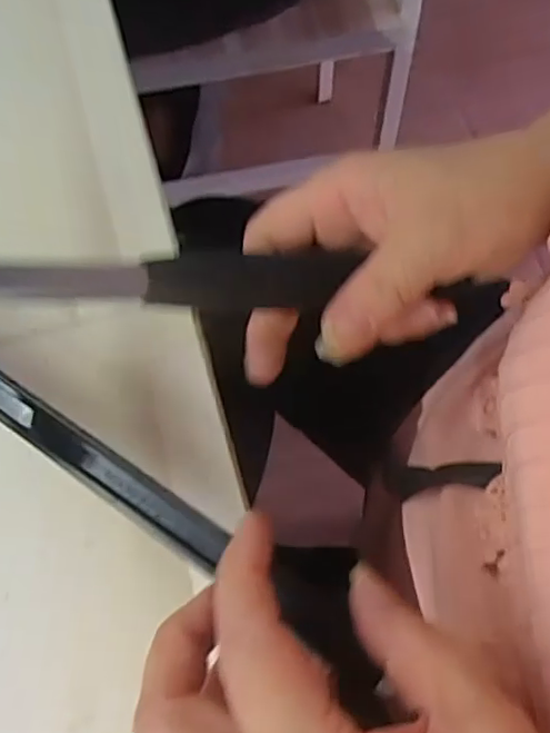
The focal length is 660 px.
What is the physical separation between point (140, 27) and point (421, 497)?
2.258 ft

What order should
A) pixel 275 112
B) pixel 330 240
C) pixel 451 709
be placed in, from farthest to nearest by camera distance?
1. pixel 275 112
2. pixel 330 240
3. pixel 451 709

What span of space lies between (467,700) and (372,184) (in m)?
0.168

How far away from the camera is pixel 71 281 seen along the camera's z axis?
0.692ft

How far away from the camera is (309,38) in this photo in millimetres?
774

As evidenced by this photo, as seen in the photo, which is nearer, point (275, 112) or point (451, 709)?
point (451, 709)

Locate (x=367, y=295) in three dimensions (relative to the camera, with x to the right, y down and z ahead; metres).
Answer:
(0.032, -0.023, 0.226)

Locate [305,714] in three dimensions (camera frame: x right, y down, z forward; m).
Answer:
(0.007, 0.077, 0.140)

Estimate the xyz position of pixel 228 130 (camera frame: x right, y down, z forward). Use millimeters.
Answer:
(-86, -439, 1277)

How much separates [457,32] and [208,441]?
5.130 ft

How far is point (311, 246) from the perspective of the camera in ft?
0.843

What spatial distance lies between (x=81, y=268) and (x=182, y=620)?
11.3cm

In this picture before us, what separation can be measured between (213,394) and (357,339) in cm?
6.9

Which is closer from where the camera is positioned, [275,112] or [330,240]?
[330,240]

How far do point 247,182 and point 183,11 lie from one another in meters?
0.259

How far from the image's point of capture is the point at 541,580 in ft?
0.643

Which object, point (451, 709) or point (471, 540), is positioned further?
point (471, 540)

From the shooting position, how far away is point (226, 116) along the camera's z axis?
125.6cm

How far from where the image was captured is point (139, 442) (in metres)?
0.264

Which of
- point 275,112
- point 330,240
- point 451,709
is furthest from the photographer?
point 275,112

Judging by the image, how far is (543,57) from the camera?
1.694 metres

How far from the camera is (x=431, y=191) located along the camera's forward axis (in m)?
0.229

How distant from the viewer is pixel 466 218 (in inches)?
9.03
